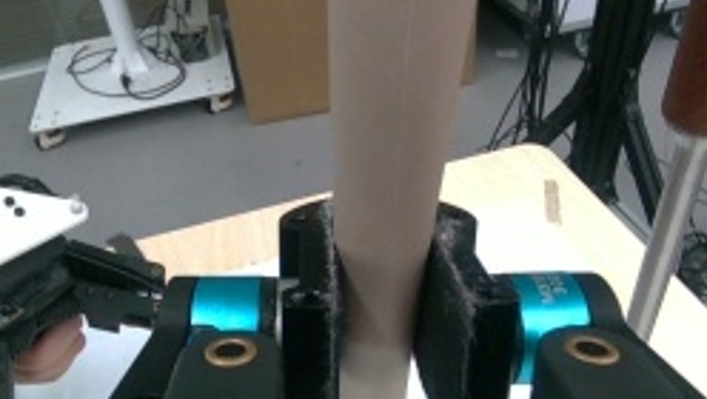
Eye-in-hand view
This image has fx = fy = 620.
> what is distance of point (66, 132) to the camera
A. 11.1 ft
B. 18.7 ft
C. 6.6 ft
C
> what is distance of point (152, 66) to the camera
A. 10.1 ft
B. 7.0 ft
B
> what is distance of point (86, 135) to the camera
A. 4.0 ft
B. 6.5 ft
B
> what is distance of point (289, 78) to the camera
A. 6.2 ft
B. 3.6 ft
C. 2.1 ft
A
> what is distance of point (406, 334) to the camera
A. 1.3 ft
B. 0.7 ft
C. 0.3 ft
C
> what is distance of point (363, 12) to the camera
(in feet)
0.2 ft
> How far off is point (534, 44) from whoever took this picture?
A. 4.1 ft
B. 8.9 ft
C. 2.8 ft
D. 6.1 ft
A
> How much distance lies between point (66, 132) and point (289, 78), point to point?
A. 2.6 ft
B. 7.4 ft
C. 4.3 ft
A
